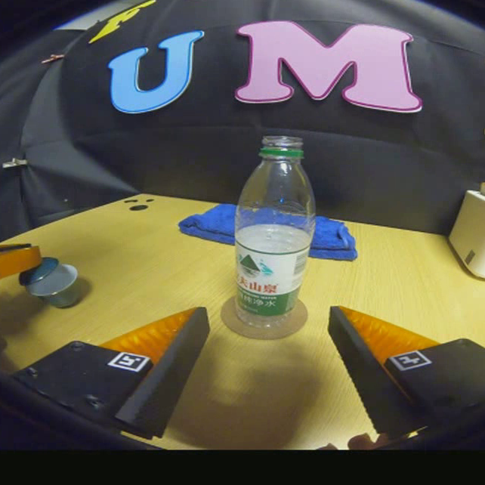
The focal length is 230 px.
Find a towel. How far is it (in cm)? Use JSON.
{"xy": [208, 225], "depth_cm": 42.9}
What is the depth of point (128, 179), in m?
0.581
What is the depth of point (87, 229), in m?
0.416
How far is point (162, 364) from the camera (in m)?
0.073
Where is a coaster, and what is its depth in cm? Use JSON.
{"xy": [262, 333], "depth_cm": 21.0}
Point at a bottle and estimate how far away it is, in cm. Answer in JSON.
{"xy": [276, 206], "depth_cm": 16.6}
